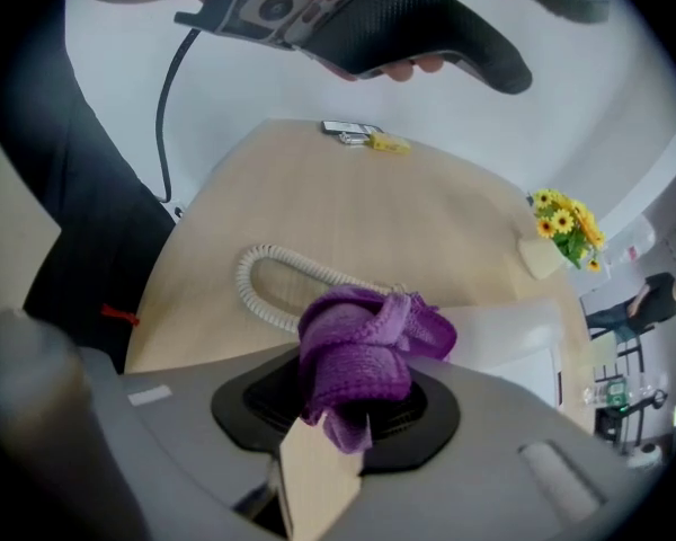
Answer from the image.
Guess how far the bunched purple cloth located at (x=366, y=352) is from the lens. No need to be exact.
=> The depth is 7 cm.
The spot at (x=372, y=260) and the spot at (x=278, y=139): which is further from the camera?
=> The spot at (x=278, y=139), by depth.
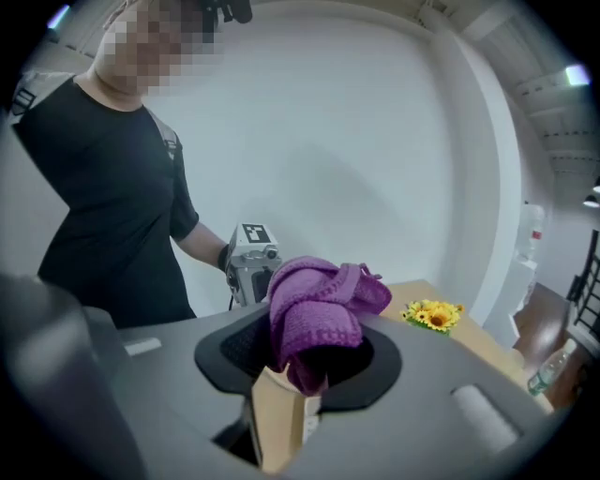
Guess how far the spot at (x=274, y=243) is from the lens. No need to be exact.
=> The depth is 28 cm.
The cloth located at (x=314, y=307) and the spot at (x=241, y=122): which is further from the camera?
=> The spot at (x=241, y=122), by depth.
